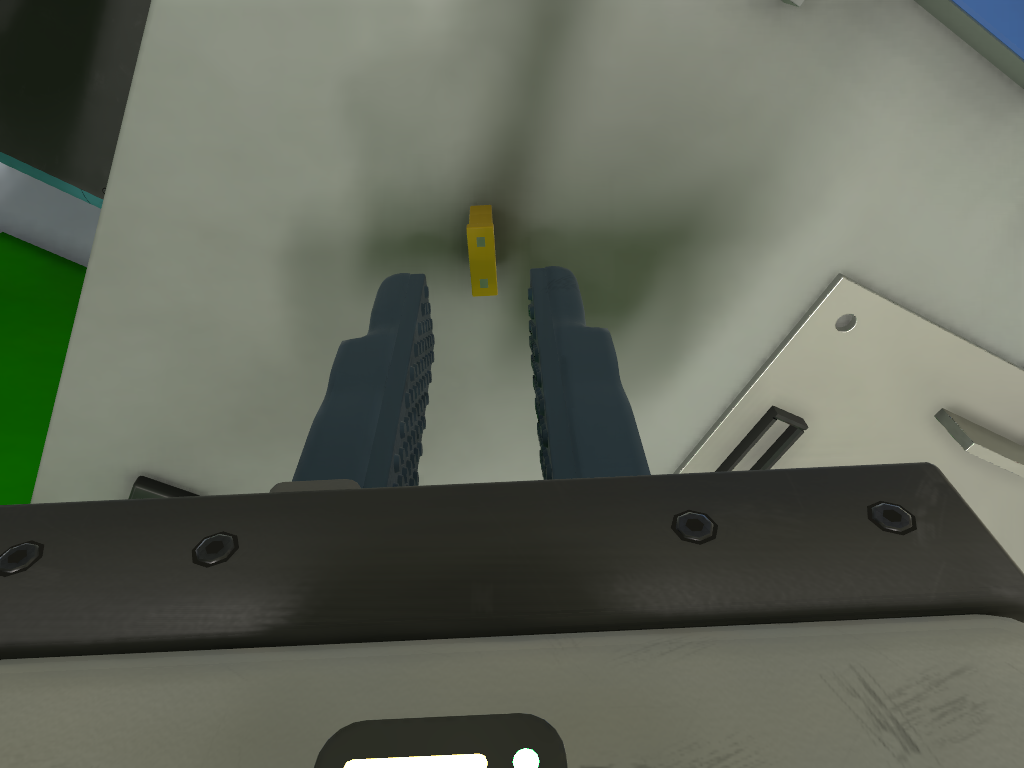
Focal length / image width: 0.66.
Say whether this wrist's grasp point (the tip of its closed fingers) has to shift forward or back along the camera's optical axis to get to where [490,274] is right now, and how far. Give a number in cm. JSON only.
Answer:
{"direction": "forward", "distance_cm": 2.1}

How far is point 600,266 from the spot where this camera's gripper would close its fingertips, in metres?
0.056

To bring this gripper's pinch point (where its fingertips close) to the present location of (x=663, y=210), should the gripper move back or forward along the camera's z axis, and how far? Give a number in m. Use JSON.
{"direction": "forward", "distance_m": 0.031}

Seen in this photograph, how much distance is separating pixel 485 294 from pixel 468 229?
0.76 inches

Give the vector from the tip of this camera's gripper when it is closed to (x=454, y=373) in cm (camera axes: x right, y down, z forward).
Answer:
(-1.1, 1.5, 6.1)

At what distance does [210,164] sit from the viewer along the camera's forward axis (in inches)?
7.22

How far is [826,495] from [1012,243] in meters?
0.180

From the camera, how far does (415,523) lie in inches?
2.90

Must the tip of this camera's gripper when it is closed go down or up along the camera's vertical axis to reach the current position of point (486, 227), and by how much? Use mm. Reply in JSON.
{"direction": "up", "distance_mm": 22}

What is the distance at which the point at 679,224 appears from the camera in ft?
0.645

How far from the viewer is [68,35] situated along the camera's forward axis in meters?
0.678

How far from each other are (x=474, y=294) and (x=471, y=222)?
1.9cm

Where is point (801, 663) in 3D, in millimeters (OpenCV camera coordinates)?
(24, 24, 58)

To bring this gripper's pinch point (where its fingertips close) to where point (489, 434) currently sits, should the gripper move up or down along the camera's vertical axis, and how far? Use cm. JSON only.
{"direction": "down", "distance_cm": 3.6}

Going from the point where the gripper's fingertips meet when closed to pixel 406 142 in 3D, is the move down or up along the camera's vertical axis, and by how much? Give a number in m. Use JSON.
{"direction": "up", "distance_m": 0.046}

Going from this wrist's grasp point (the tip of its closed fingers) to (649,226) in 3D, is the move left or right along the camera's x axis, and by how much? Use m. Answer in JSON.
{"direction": "right", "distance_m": 0.047}

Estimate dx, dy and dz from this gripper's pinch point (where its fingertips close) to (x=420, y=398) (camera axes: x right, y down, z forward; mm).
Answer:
(-11, 21, -24)

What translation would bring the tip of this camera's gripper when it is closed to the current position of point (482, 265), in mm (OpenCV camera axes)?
(0, -14, 20)

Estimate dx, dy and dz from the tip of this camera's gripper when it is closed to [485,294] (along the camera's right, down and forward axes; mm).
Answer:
(0, -6, 25)

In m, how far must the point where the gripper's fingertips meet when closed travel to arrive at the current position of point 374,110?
0.061
